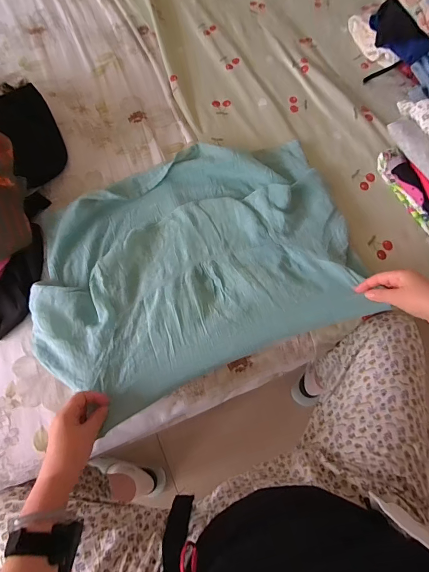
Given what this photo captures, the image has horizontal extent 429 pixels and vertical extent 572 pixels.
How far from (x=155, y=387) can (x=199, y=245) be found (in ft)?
0.850

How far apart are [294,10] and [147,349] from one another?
3.222ft

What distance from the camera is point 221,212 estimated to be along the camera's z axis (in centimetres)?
65.6

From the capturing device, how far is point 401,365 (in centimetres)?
57.2

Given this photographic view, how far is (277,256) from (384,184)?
29.3 cm

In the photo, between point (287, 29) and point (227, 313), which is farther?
point (287, 29)

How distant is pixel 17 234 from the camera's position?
0.611 meters

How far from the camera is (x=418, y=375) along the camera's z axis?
1.876 ft

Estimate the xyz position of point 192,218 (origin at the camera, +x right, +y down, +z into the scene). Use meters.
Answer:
(-0.043, -0.127, 0.652)

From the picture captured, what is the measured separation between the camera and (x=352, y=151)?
747 millimetres

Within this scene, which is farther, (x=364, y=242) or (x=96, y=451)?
(x=364, y=242)

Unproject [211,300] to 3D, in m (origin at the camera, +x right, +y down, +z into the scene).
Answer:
(-0.007, 0.025, 0.591)

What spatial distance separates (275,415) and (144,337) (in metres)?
0.647

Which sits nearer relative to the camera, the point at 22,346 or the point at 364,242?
the point at 22,346

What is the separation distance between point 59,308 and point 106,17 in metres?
0.820

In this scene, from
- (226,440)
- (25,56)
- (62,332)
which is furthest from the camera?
(226,440)

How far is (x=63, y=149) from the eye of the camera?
0.724 metres

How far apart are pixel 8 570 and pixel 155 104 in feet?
2.728

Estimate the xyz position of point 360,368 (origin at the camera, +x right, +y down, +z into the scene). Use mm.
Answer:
(240, 136, 587)

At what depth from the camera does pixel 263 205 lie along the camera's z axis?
0.647 meters

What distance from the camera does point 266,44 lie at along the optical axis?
0.867 meters

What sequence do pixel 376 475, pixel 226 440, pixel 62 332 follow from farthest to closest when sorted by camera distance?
pixel 226 440 > pixel 62 332 > pixel 376 475

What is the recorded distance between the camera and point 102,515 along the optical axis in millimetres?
511
